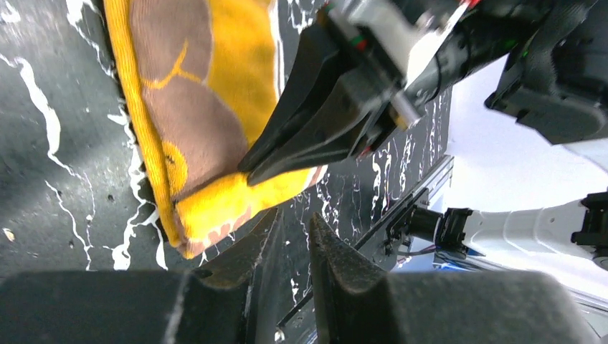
Using depth, how far is the surface at x=340, y=126 from the surface at x=60, y=235? Answer in cm. Just the number.
=> 17.4
How far is the surface at x=340, y=126 from where the picture was taken? Answer in cm. Just the number.
=> 16.5
Can you tell me whether the surface at x=265, y=113 or the surface at x=60, y=235 is closer to the camera?
=> surface at x=60, y=235
What depth does the camera see the surface at x=500, y=246 at? Answer in cm. Just the number.
=> 47.2
Give the depth of the surface at x=158, y=58 relative to the camera. Answer in cm. Just the number.
=> 18.8
Which lies at a shorter distance from the camera: the surface at x=469, y=23 or the surface at x=247, y=165?
=> surface at x=469, y=23
